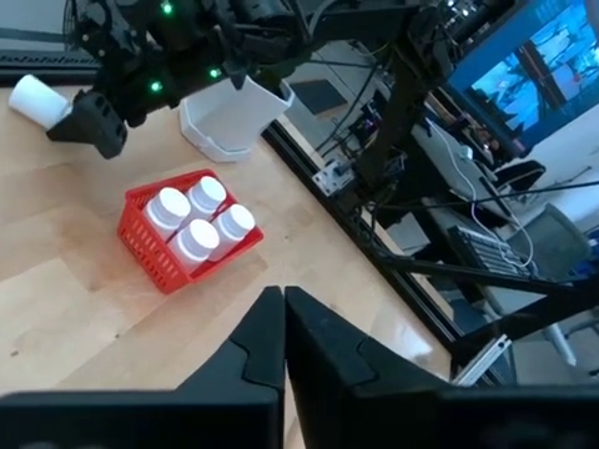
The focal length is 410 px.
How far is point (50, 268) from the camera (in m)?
0.36
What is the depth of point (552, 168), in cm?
480.5
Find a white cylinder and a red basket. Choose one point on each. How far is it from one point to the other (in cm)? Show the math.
White cylinder: pixel (43, 105), depth ≈ 44.7 cm
Red basket: pixel (142, 241), depth ≈ 40.7 cm
Offset in the image plane ≈ 19.3 cm
Depth offset = 44.7 - 40.7 = 4.0 cm
Total distance = √(offset in the image plane² + depth offset²) = √(19.3² + 4.0²) = 19.7 cm
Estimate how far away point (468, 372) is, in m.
0.72
